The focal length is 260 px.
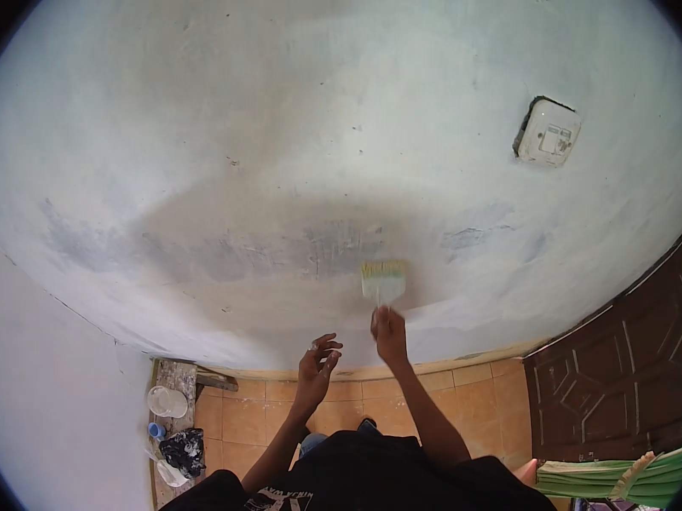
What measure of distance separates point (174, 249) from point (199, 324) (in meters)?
0.384

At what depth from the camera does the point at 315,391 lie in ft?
1.349

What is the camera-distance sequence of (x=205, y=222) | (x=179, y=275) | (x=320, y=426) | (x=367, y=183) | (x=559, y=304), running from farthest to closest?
(x=320, y=426) > (x=559, y=304) > (x=179, y=275) > (x=205, y=222) > (x=367, y=183)

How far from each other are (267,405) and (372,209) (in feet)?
4.893

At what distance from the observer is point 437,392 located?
137.3cm

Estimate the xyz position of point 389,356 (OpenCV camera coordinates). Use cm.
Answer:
(8.7, 18.1, 44.0)

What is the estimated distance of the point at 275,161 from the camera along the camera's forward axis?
0.250 meters

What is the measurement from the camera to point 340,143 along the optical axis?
237mm

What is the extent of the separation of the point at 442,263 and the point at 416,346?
58.9 centimetres

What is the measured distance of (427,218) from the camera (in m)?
0.327

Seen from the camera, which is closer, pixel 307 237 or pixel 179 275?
pixel 307 237

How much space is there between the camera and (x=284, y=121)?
21.2cm

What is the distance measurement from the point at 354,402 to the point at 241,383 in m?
0.719

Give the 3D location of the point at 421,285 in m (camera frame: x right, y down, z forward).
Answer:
(0.150, 0.056, 0.474)

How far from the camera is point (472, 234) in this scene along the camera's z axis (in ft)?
1.158

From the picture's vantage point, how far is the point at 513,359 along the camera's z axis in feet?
4.734

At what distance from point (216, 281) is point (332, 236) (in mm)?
249

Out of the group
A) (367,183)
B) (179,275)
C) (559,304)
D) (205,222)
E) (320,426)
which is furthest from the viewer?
(320,426)

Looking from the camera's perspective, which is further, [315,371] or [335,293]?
[335,293]

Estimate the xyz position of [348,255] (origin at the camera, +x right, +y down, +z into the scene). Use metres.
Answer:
(0.012, 0.000, 0.386)

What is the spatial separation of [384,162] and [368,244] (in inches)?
5.41

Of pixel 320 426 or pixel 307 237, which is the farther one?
pixel 320 426

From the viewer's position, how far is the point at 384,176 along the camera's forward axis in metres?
0.270
